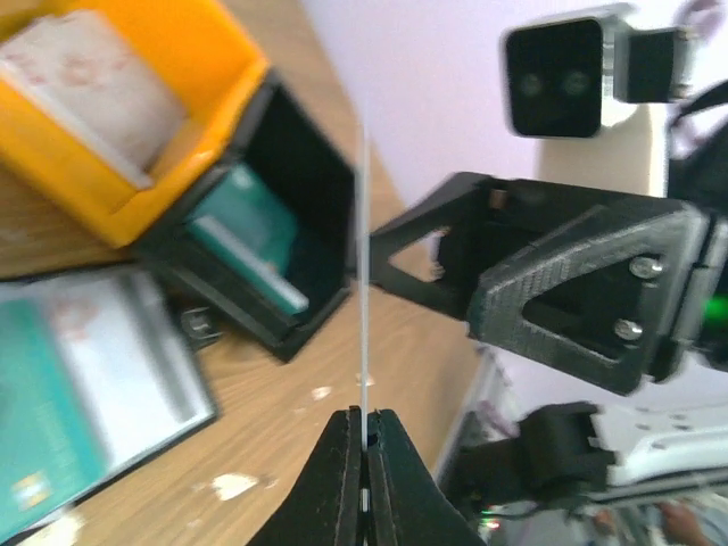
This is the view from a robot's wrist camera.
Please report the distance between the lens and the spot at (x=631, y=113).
approx. 6.4 inches
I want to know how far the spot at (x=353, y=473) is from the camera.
approx. 2.6 inches
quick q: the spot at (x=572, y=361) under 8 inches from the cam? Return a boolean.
true
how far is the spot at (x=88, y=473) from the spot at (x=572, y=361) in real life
approx. 7.6 inches
